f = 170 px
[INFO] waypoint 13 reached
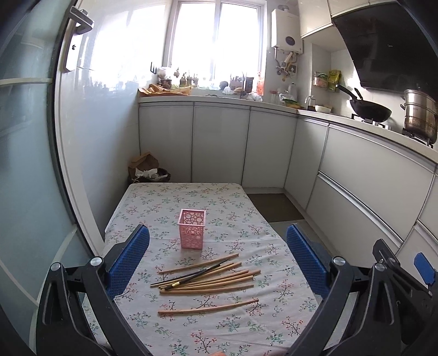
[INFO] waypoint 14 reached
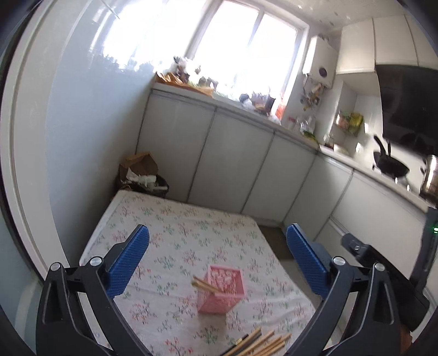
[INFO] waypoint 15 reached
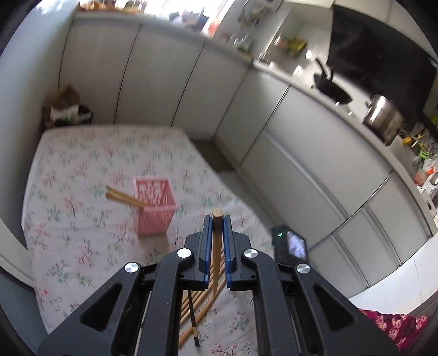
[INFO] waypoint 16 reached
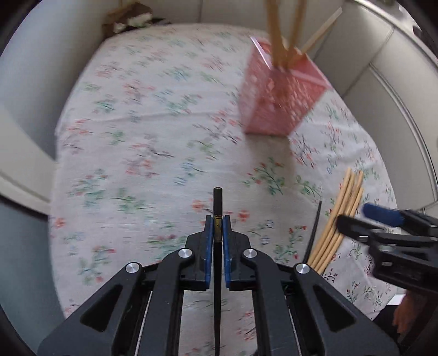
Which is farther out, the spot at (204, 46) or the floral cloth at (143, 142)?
the spot at (204, 46)
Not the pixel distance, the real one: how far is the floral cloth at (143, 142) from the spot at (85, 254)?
135 mm
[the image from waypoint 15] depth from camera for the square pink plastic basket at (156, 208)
264 mm
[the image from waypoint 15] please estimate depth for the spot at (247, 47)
1197 mm
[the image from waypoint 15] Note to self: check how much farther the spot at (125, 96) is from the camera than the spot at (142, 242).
466 mm
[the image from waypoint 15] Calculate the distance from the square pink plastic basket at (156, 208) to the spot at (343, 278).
963 mm
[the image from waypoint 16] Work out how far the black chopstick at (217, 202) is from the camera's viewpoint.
128 mm
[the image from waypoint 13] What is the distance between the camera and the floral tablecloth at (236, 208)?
699 mm
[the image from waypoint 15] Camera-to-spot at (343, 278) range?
598 mm
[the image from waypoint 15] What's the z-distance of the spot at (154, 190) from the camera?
322 mm
